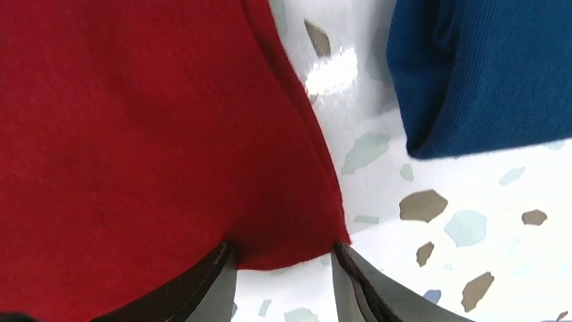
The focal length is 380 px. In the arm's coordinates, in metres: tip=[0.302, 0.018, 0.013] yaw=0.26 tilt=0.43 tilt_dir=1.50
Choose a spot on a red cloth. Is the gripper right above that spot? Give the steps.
Red cloth: pixel (146, 132)
Spot straight below the gripper: (281, 247)
Offset right in the picture ≈ -0.044 m
Offset up in the picture ≈ 0.049 m
Picture right, in the arm's axes = (cos(yaw), sin(yaw)) = (cos(0.26), sin(0.26)) = (0.966, 0.257)
Picture up, in the arm's axes = (-sin(yaw), cos(yaw)) = (-0.257, 0.966)
Move = offset right * picture right + offset up * picture up = -0.044 * (0.966, 0.257) + 0.049 * (-0.257, 0.966) = (-0.055, 0.036) m
New position = tip + move = (0.302, 0.018) + (-0.055, 0.036) = (0.247, 0.054) m
Length of the move = sqrt((-0.055)^2 + 0.036^2) = 0.066 m
Lined up (within 0.02 m)? 0.066 >= 0.02, so no
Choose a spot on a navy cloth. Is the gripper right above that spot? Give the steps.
Navy cloth: pixel (487, 43)
Spot straight below the gripper: (281, 247)
Offset right in the picture ≈ 0.040 m
Offset up in the picture ≈ 0.078 m
Picture right, in the arm's axes = (cos(yaw), sin(yaw)) = (cos(0.26), sin(0.26)) = (0.966, 0.257)
Picture up, in the arm's axes = (-sin(yaw), cos(yaw)) = (-0.257, 0.966)
Move = offset right * picture right + offset up * picture up = 0.040 * (0.966, 0.257) + 0.078 * (-0.257, 0.966) = (0.019, 0.086) m
New position = tip + move = (0.302, 0.018) + (0.019, 0.086) = (0.321, 0.104) m
Length of the move = sqrt(0.019^2 + 0.086^2) = 0.088 m
Lined up (within 0.02 m)? 0.088 >= 0.02, so no
